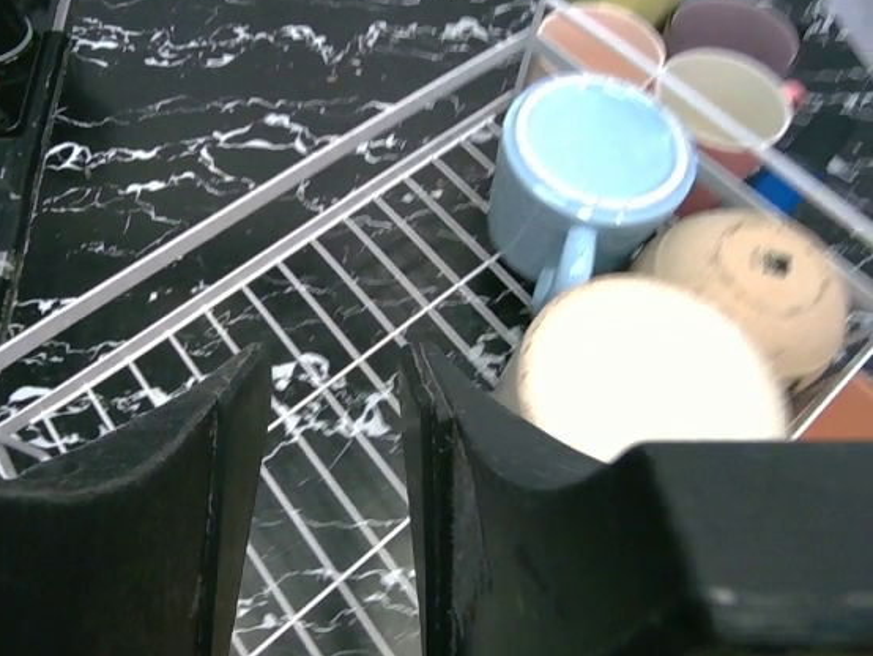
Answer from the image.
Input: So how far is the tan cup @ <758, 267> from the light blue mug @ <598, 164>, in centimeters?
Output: 8.9 centimeters
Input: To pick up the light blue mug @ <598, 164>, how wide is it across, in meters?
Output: 0.117 meters
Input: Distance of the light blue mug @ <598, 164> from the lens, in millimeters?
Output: 317 millimeters
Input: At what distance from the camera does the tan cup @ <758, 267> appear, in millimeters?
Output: 282 millimeters
